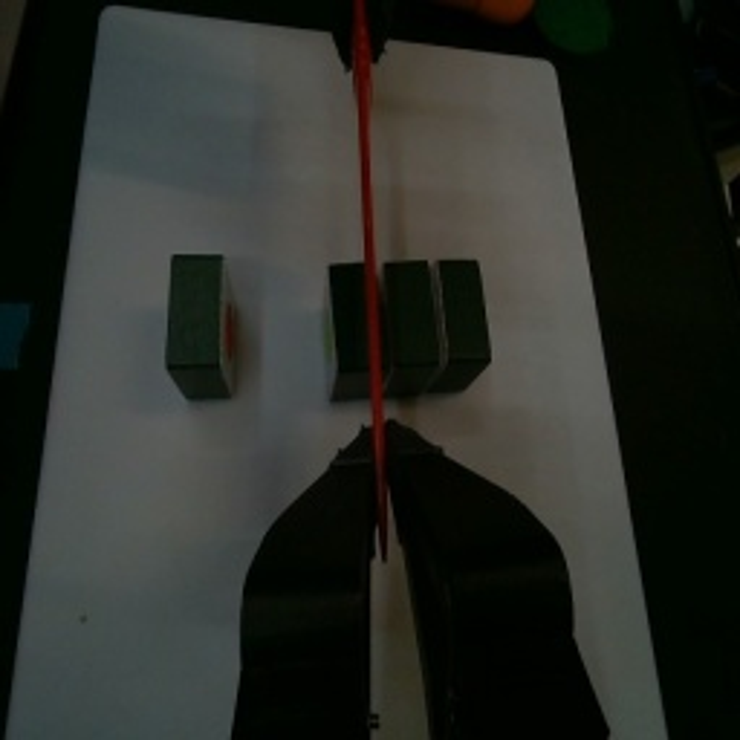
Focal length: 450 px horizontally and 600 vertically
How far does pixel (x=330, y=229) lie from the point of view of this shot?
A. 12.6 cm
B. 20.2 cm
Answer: B
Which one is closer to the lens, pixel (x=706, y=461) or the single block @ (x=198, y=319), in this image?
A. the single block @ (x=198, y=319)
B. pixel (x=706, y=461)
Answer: A
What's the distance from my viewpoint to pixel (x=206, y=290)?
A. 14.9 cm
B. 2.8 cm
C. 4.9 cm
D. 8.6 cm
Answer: A
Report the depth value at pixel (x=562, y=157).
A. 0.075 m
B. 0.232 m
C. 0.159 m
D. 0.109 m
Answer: B
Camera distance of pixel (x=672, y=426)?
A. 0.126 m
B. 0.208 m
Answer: B
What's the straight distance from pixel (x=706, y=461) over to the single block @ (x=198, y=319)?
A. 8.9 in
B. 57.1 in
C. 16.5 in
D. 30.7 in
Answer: A
